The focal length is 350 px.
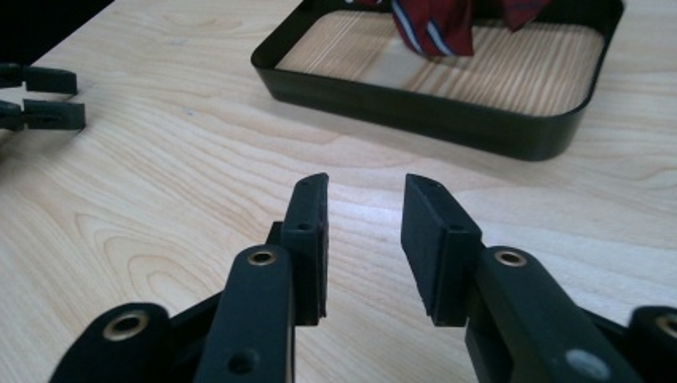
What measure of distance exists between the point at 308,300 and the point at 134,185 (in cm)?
21.3

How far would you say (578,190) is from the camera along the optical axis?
0.500ft

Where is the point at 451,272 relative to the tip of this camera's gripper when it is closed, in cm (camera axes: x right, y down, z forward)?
(1.7, 1.0, -3.4)

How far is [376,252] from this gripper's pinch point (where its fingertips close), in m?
0.055

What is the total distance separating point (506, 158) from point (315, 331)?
0.123m

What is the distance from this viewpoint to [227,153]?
0.232m

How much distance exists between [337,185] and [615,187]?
0.419 ft

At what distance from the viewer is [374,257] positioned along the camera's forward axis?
0.162 meters

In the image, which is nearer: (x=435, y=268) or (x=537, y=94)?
(x=435, y=268)

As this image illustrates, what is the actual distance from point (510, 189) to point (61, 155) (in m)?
0.344

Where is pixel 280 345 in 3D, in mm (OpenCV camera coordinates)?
(-8, 23, 51)

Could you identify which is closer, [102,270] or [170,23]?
[102,270]

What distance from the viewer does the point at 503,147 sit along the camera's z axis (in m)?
0.166

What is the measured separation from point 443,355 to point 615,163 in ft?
0.380

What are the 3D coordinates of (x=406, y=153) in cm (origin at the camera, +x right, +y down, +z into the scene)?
(3.8, -2.1, 19.0)

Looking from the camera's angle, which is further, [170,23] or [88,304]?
[170,23]

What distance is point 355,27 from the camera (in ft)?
0.843

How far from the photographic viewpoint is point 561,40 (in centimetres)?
19.3

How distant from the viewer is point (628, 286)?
0.419 feet

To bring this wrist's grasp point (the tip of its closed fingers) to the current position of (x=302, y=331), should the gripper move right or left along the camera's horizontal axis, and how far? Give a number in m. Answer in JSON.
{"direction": "left", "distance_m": 0.024}

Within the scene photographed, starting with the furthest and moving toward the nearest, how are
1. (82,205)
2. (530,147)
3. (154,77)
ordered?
(154,77), (82,205), (530,147)

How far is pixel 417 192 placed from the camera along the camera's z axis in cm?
9.6

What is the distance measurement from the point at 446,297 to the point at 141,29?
0.465m

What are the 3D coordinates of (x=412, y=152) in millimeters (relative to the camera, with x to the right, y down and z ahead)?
(41, -22, 189)

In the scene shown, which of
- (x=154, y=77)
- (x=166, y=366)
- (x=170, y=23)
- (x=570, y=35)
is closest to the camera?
(x=166, y=366)

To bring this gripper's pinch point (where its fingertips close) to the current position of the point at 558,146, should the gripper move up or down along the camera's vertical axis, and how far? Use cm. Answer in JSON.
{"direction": "up", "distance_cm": 2.9}

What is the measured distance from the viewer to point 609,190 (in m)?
0.149
